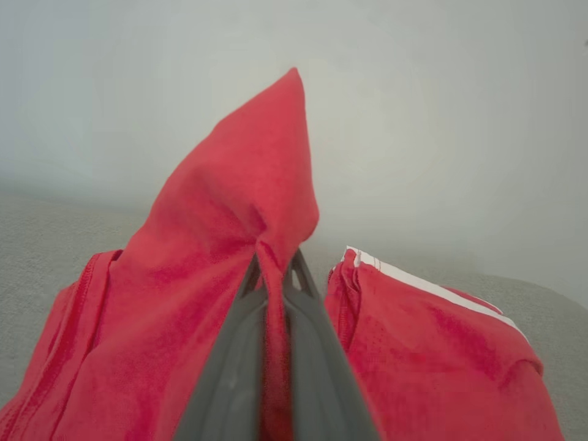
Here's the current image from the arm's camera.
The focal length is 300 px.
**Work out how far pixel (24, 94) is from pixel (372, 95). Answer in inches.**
17.4 in

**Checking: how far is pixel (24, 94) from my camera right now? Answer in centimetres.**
37.4 cm

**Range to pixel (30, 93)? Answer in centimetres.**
37.2 cm

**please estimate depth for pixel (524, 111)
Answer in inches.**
13.0 in

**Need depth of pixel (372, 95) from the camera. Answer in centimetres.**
33.6 cm

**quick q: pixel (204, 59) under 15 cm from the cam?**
no

